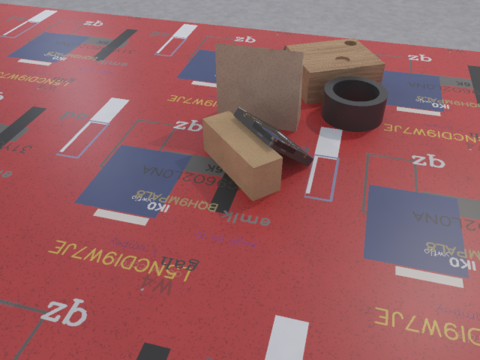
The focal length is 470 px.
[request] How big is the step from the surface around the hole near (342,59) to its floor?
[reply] 5 mm
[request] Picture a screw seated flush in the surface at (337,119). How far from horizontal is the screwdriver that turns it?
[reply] 0 degrees
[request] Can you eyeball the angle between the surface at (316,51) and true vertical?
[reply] 90 degrees
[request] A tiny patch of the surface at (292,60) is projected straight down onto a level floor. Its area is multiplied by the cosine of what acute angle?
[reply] 90 degrees
